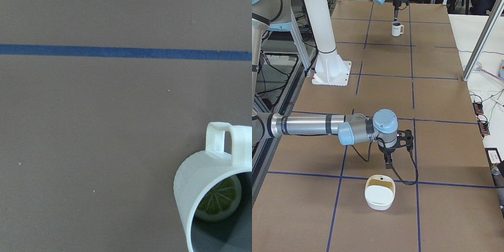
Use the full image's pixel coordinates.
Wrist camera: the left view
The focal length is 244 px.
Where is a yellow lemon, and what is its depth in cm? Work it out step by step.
Location: (217, 198)
Opposite edges: (201, 219), (240, 184)
Size in pixels = sqrt((240 - 201)^2 + (219 - 184)^2) = 52 px
Actual size ≈ 5.2 cm
Distance from the camera = focal length * actual size / size in pixels = 244 * 5.2 / 52 = 24.4 cm
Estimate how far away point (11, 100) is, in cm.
24.0
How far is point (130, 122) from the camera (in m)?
0.25
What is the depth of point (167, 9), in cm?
24.3
